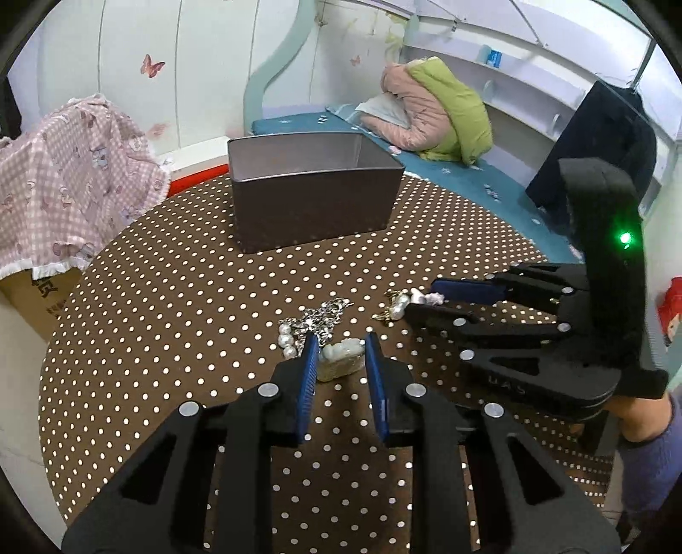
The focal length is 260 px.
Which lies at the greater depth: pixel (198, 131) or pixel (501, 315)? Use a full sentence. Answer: Of pixel (198, 131) and pixel (501, 315), the one sitting further away is pixel (198, 131).
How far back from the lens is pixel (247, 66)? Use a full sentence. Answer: The image puts pixel (247, 66) at a depth of 97.4 centimetres.
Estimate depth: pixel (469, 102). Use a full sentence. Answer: From where the picture was taken, pixel (469, 102) is about 100.5 centimetres away.
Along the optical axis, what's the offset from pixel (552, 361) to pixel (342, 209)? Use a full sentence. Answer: The front-to-back separation from pixel (552, 361) back to pixel (342, 209) is 13.2 centimetres.
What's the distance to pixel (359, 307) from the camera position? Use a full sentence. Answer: The camera depth at pixel (359, 307) is 18.9 centimetres.
